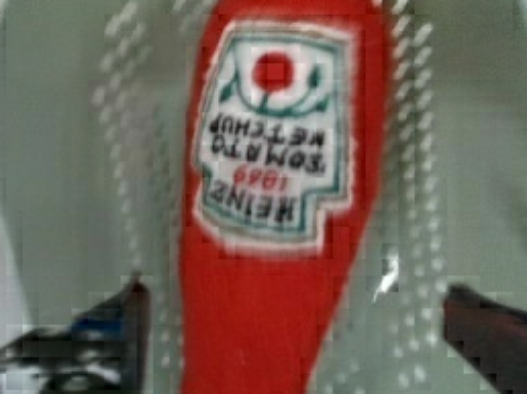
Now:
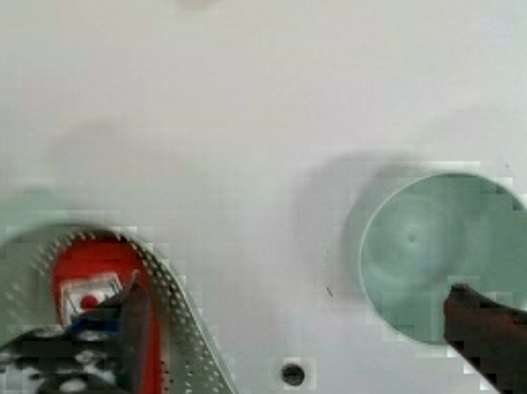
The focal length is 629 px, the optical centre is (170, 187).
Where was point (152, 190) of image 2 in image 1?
out of view
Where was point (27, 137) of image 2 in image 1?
out of view
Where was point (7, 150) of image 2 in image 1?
out of view
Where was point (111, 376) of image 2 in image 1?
on the gripper
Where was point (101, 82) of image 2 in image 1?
out of view
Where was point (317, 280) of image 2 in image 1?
out of view
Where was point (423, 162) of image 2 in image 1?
out of view
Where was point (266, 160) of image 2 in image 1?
out of view
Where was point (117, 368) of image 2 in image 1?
on the gripper
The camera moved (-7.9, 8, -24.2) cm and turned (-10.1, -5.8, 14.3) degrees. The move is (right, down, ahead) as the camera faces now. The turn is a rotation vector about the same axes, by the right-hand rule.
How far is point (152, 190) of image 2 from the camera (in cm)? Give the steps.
Same point in image 1: out of view, so can't triangulate
Depth by eye ≈ 46.0 cm
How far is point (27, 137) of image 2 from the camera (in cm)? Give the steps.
Same point in image 1: out of view, so can't triangulate
Depth by eye ≈ 46.1 cm
